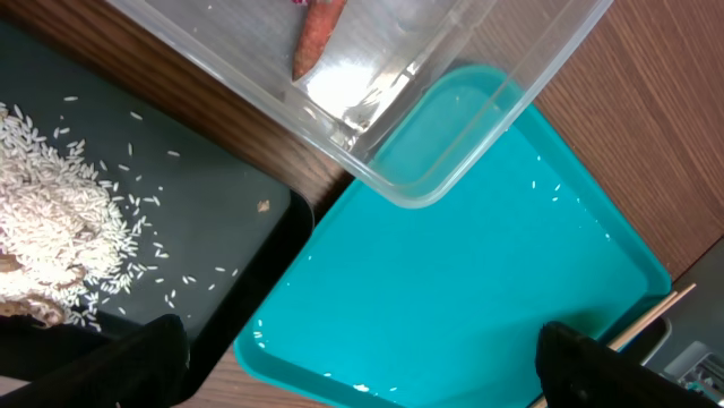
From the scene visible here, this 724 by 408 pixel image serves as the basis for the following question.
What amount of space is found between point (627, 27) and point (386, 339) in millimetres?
330

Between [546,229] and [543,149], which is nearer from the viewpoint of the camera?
[543,149]

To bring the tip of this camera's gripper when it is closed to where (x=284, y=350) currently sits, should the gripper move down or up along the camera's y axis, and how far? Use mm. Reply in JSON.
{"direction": "down", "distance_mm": 90}

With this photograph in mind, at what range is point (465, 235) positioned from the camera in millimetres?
319

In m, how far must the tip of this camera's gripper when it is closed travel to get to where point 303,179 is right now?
0.18

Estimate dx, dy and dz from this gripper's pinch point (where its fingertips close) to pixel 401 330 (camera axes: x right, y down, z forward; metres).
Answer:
(0.036, 0.082, 0.247)

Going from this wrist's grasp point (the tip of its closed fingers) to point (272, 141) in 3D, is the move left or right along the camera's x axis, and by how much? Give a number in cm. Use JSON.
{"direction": "left", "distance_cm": 6.0}

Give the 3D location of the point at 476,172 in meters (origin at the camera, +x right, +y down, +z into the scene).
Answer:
(0.092, -0.026, 0.298)

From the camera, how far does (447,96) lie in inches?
10.35

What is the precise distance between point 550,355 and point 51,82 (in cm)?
26.1

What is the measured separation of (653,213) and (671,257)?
82 millimetres

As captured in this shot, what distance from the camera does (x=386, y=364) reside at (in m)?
0.35

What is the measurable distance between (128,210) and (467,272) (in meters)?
0.27

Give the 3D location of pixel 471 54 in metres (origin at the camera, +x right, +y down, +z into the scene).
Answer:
(0.076, -0.106, 0.258)

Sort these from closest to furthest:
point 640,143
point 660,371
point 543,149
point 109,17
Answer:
point 109,17 < point 543,149 < point 640,143 < point 660,371

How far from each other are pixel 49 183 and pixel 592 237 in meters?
0.44

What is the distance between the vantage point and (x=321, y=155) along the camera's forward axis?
0.848ft

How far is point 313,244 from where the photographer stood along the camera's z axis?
278 millimetres

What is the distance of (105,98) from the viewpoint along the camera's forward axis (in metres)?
0.21

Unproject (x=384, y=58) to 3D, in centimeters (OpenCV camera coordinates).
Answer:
(1.4, -9.6, 24.0)

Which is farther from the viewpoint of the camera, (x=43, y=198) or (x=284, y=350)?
(x=284, y=350)

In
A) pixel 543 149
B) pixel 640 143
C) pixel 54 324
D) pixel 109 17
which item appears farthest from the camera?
pixel 640 143

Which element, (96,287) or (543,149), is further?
(543,149)

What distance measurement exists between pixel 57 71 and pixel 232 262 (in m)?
0.15

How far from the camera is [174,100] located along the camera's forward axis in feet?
0.72

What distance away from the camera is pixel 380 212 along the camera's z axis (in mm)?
287

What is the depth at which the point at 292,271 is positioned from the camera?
28.4 cm
